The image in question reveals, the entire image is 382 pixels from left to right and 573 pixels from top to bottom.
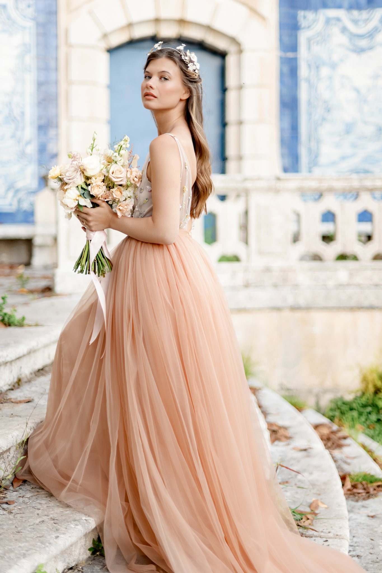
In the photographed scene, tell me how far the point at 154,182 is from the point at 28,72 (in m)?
6.42

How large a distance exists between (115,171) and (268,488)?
4.80 feet

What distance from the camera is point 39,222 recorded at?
24.8ft

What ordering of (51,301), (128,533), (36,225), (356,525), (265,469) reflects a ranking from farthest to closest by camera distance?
(36,225) → (51,301) → (356,525) → (265,469) → (128,533)

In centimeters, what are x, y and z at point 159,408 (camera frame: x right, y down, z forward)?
(-12, 46, 197)

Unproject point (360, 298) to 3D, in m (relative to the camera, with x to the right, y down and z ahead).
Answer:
(1.66, 0.12, 5.12)

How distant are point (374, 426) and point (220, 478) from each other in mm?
3479

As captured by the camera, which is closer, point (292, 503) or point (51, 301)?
point (292, 503)

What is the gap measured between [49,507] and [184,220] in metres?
1.28

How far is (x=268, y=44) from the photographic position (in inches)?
295

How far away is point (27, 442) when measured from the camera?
241 cm

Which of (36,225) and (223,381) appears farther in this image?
(36,225)

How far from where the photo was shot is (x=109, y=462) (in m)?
2.12

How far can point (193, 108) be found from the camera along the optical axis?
2225 millimetres

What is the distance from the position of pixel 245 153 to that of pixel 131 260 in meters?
5.82

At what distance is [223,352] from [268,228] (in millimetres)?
3207

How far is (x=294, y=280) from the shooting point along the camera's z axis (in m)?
5.17

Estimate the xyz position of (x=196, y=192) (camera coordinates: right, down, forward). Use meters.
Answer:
(0.03, -0.44, 2.42)

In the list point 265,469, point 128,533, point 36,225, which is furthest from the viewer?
point 36,225

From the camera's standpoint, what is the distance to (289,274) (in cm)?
516

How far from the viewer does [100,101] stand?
7555mm

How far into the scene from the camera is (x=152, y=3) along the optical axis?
7.31m

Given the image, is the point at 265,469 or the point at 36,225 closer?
the point at 265,469
